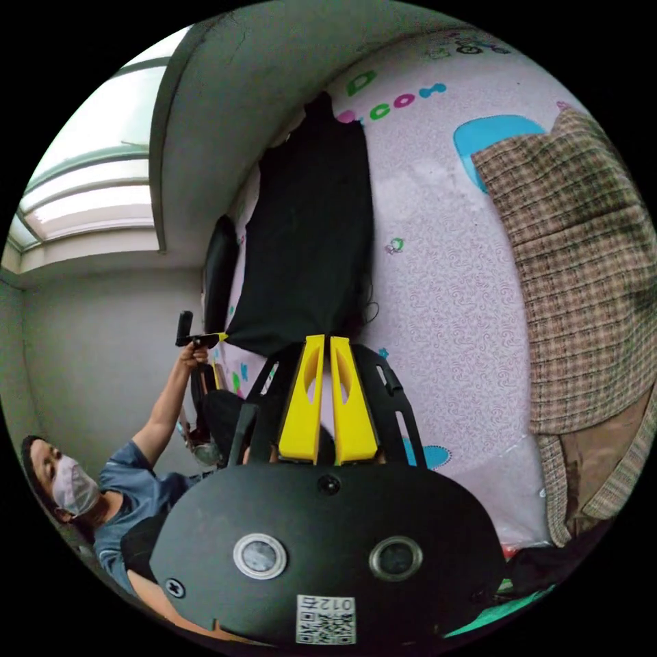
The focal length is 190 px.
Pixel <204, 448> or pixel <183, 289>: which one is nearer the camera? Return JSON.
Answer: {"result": "pixel <204, 448>"}
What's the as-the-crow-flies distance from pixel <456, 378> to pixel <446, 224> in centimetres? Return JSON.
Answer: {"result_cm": 14.0}
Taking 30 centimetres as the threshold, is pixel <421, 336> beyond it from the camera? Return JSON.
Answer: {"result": false}
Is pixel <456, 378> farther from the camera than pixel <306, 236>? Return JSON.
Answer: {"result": false}
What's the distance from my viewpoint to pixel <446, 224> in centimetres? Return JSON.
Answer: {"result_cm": 13.7}
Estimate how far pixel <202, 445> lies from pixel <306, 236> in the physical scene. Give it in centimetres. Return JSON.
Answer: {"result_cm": 148.6}
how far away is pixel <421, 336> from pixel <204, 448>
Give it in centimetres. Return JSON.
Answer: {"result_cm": 152.3}
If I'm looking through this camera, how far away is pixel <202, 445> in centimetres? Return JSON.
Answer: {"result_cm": 103.8}
